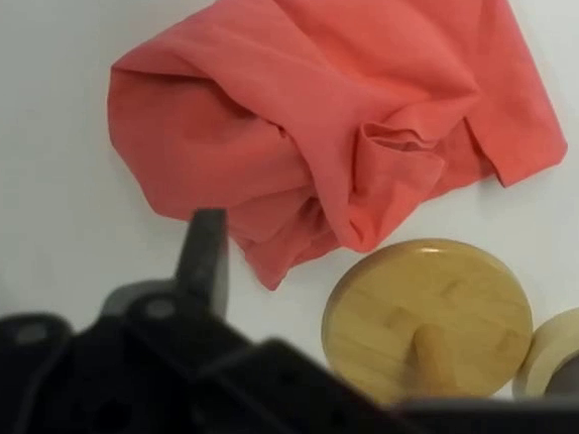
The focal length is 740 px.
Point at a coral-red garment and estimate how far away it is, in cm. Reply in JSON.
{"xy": [338, 97], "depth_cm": 42.1}
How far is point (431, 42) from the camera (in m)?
0.459
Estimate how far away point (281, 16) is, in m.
0.437
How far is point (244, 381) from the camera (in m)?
0.091
